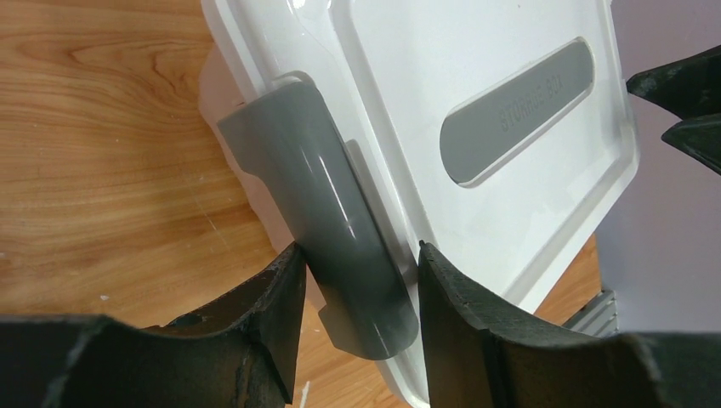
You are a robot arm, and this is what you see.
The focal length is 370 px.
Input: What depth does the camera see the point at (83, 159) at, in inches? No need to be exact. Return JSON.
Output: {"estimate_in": 8}
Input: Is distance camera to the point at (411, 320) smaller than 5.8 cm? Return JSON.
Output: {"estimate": false}
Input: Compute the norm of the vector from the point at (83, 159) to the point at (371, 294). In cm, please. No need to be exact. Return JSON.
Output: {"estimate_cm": 19}
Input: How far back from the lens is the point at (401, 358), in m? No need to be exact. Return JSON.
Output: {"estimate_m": 0.14}
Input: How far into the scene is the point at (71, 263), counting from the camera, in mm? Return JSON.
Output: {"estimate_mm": 202}
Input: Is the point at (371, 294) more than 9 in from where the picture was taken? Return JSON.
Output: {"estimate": false}
